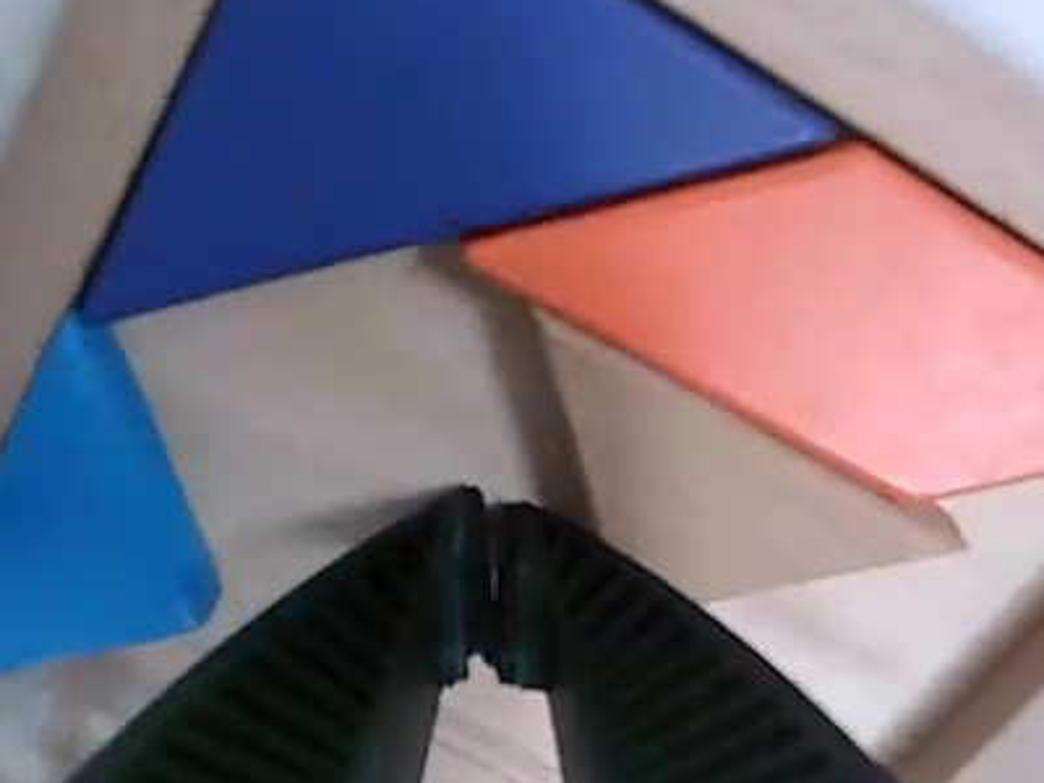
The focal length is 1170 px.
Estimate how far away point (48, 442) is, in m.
0.115
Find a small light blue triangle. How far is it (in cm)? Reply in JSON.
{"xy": [76, 523], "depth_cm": 11.8}
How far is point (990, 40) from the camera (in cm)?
9.9
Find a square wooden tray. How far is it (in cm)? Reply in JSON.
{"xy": [1013, 108], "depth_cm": 9.9}
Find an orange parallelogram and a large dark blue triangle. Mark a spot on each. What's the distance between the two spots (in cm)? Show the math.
Orange parallelogram: at (883, 314), depth: about 10.7 cm
Large dark blue triangle: at (442, 108), depth: about 9.9 cm
Difference in the image plane: about 4.3 cm
Depth difference = 10.7 - 9.9 = 0.8 cm
Distance = sqrt(difference in the image plane^2 + depth difference^2) = sqrt(4.3^2 + 0.8^2) = 4.4 cm
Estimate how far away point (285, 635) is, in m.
0.104
